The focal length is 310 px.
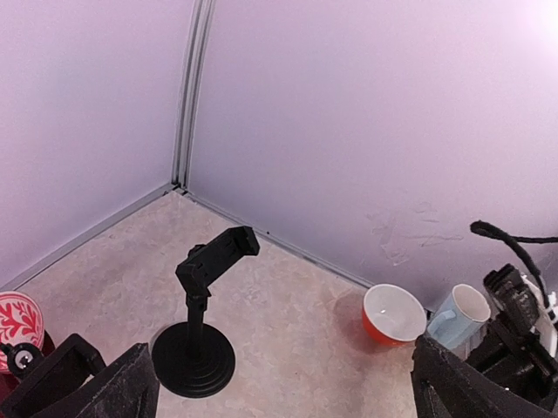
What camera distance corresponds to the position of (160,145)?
63.1 centimetres

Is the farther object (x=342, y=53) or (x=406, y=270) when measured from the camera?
(x=406, y=270)

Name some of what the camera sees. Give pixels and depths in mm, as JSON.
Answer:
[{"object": "pale blue mug", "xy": [458, 315], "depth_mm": 399}, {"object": "red bowl", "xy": [392, 315], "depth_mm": 477}]

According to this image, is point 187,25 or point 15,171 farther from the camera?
point 187,25

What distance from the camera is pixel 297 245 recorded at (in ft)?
2.25

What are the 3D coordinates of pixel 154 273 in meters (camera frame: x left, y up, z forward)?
(0.207, -0.105, 0.474)

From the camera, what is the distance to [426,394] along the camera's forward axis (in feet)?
0.27

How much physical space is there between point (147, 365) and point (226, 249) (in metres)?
0.17

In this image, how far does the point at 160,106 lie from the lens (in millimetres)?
574

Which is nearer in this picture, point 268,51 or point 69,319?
point 69,319

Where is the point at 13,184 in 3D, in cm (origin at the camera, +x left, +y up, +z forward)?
(39.2, 3.7, 33.3)

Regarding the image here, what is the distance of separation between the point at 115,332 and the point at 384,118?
53.8cm

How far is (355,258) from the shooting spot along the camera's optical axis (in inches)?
24.91

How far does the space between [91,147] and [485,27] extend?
2.229 ft

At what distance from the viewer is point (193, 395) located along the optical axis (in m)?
0.32

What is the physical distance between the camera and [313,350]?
425 mm

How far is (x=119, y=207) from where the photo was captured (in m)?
0.58

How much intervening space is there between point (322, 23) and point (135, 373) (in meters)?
0.54
